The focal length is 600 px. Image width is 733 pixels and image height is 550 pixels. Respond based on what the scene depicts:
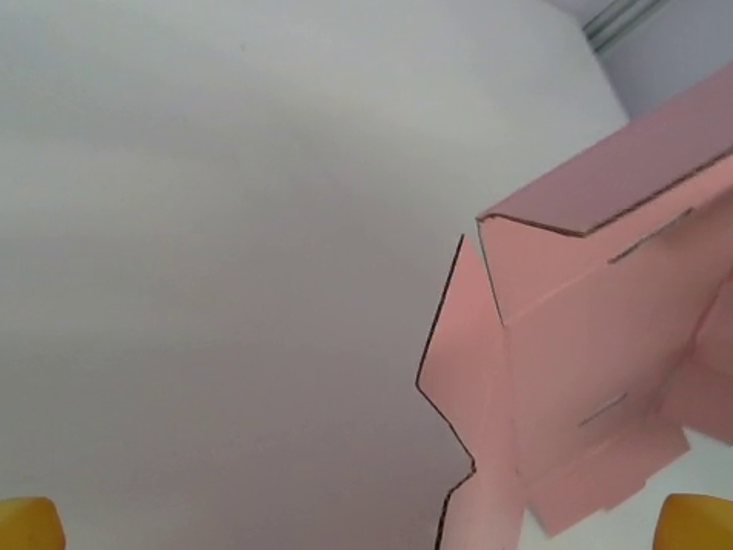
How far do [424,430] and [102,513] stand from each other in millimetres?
163

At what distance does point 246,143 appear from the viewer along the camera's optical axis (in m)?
0.32

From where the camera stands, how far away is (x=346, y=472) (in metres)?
0.27

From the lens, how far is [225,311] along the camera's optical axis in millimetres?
264

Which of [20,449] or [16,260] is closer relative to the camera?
[20,449]

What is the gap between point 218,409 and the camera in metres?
0.24

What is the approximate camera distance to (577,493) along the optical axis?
0.32 meters

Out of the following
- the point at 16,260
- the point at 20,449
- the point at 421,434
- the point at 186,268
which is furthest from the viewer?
the point at 421,434

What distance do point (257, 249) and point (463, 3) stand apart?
0.41 m

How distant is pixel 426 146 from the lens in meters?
0.43

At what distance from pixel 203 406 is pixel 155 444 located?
1.00 inches

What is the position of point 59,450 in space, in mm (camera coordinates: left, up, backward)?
(105, -60, -196)

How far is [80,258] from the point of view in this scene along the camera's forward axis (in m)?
0.23

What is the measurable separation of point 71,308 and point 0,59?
0.383 ft

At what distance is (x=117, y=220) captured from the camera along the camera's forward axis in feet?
0.82

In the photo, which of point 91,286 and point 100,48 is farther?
point 100,48

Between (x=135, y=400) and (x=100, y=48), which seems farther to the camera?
(x=100, y=48)

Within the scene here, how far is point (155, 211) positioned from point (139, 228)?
13 millimetres

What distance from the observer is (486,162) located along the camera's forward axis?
47.3cm

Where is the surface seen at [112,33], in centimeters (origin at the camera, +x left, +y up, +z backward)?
(12.6, 12.0, -29.8)

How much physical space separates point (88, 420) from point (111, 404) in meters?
0.01

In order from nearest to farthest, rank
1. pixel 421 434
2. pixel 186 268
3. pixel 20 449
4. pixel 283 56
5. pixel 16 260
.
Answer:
pixel 20 449 → pixel 16 260 → pixel 186 268 → pixel 421 434 → pixel 283 56

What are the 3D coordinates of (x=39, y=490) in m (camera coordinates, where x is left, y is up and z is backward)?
(0.107, -0.070, -0.187)
